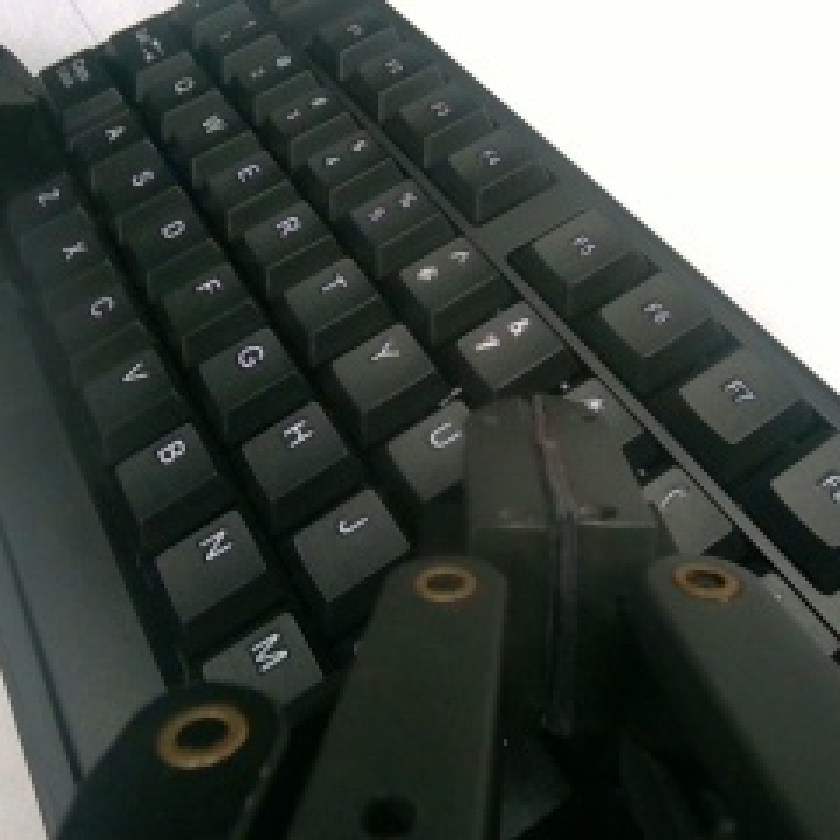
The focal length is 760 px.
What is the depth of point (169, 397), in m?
0.129
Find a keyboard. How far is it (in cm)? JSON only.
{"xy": [316, 260], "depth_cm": 14.0}
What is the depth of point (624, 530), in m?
0.074
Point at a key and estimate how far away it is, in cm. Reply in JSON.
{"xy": [351, 544], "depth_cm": 11.0}
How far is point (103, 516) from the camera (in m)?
0.121
